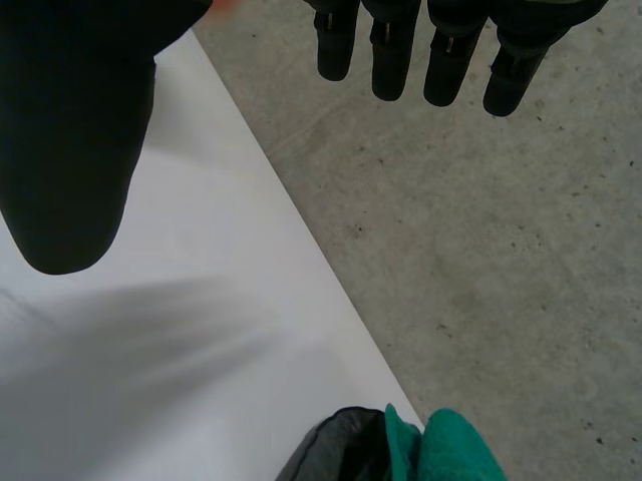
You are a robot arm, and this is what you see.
So how far away from us is the spot at pixel x=294, y=362 in this picture in millimeters? A rough figure will do. Tell me briefly. Approximately 395 millimetres.
Find the distance between the spot at pixel x=264, y=17 and the camera. I need it in millimeters. A rough figure will do. Answer in a sentence. It's roughly 736 millimetres from the lens.
Which has the larger distance to the camera, the spot at pixel x=264, y=140 or the spot at pixel x=570, y=359? Answer in a sentence. That's the spot at pixel x=264, y=140.
how far away is the spot at pixel x=290, y=123 from the camera in this shot
I need it in millimeters. A rough figure will do. Answer in a sentence. The depth is 714 millimetres.
Guess how far the spot at pixel x=317, y=208 is from the lens. I need it in millimeters. A rough figure will do. Tell me briefly. Close to 693 millimetres.
Let me know whether the spot at pixel x=312, y=53 is farther from the camera than 2000 millimetres. Answer yes or no. no
Length of the straight line joining the spot at pixel x=570, y=359 and the spot at pixel x=312, y=53 in millimeters? A rough figure will do. Tell me briefly. Just about 636 millimetres.
